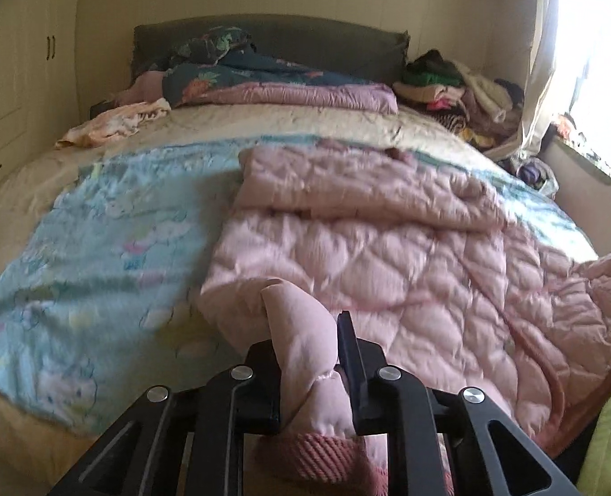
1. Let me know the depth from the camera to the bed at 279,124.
34 in
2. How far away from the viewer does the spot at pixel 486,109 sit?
56 in
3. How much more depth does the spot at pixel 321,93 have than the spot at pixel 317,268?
37 in
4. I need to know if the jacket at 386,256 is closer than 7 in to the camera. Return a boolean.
False
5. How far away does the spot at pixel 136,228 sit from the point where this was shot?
14 in
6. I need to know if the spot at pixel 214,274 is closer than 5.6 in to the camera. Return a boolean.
False
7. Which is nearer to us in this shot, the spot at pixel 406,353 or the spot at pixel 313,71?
The spot at pixel 406,353
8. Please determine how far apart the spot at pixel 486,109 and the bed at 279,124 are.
60 in
